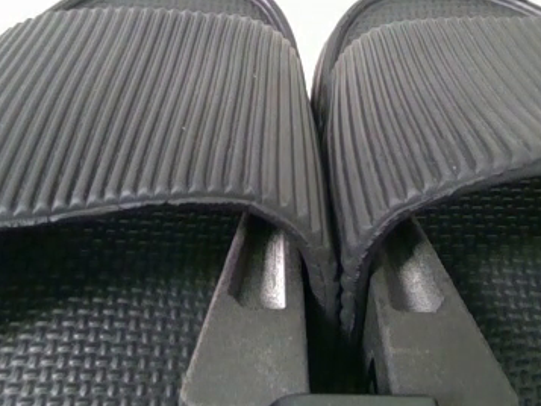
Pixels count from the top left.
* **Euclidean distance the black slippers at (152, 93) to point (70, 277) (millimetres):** 41
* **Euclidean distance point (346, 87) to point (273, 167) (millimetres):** 36
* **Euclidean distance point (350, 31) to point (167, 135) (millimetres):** 82
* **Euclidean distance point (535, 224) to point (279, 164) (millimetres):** 62
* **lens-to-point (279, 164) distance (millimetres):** 76
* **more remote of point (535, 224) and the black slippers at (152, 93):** point (535, 224)
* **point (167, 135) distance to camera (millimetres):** 74
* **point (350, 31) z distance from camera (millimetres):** 136
